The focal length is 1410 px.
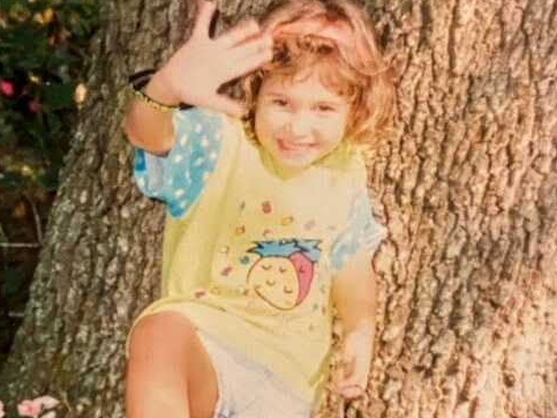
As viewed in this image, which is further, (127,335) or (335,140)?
(127,335)

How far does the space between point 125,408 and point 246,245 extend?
0.66 m

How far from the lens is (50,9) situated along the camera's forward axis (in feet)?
14.9

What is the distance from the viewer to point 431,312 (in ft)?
9.11

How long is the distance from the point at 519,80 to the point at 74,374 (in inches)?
43.8

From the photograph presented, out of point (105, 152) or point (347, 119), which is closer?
point (347, 119)

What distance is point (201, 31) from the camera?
93.7 inches

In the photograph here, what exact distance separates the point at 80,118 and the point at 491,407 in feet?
3.38

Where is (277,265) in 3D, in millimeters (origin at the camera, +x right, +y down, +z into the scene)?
(-3, 94, 2401)

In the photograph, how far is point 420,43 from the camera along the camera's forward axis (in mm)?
2548

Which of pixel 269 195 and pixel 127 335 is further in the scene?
pixel 127 335

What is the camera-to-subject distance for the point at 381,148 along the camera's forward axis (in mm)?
2607

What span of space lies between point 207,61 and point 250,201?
24 centimetres

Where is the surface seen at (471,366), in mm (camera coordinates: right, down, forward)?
(383, 312, 2866)

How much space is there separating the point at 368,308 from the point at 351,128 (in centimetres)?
39

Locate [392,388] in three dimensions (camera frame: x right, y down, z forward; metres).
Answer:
(0.22, 0.35, 2.82)

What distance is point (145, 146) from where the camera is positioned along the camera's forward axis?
2386 mm

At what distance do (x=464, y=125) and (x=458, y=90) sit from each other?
0.23ft

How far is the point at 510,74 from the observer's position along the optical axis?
262 cm

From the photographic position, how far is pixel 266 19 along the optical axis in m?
2.36

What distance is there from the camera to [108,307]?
2.89 m
